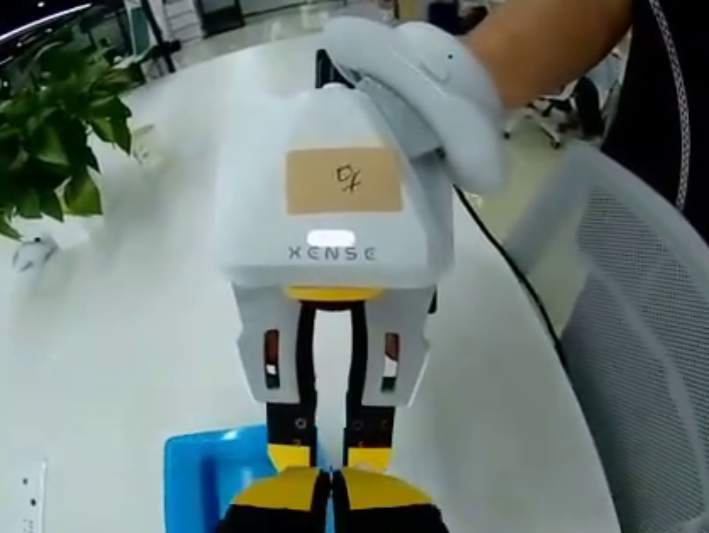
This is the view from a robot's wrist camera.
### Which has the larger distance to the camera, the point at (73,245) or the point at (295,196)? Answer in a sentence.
Looking at the point at (73,245) and the point at (295,196), the one further back is the point at (73,245).

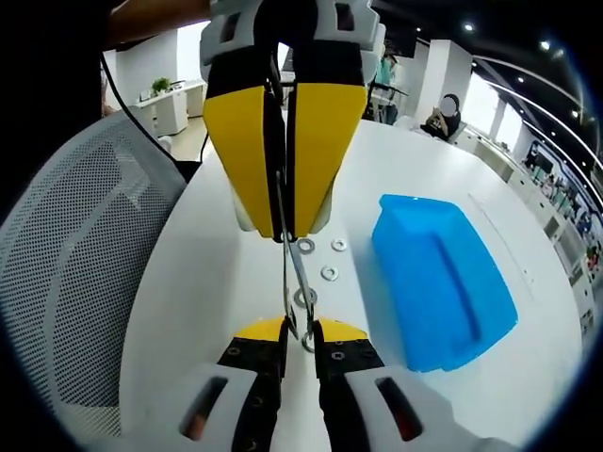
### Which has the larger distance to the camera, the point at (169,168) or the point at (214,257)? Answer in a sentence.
Looking at the point at (169,168) and the point at (214,257), the one further back is the point at (169,168).

